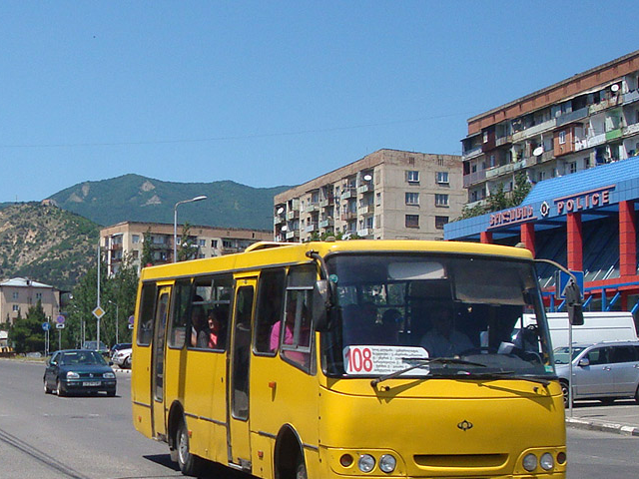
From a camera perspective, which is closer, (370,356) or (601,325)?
(370,356)

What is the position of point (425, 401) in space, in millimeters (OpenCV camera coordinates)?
(896, 1368, 9178)

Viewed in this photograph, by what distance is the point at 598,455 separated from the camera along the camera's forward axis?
16599mm

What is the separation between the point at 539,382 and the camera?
9.60 meters

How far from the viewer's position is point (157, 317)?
14942mm

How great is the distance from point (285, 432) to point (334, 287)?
167 cm

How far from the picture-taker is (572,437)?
20.2 m

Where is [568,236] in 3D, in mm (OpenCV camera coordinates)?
(13807, -188, 60527)

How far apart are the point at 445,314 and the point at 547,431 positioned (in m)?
1.36

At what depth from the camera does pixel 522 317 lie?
9877 millimetres

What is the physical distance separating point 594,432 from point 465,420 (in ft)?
43.5

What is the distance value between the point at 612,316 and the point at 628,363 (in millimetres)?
6119

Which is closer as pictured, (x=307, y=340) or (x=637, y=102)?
(x=307, y=340)

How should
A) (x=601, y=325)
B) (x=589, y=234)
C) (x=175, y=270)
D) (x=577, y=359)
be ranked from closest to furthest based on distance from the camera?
(x=175, y=270) < (x=577, y=359) < (x=601, y=325) < (x=589, y=234)

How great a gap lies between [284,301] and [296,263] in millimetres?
418

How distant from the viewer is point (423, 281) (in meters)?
9.67

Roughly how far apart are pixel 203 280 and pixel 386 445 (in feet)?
15.4

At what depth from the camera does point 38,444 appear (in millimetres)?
17915

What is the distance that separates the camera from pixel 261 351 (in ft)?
35.9

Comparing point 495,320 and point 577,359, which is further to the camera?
point 577,359

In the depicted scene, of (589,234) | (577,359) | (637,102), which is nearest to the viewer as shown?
(577,359)

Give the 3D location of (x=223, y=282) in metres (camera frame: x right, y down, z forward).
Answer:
(-1.10, 0.50, 12.47)

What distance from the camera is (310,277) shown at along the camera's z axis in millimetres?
10081
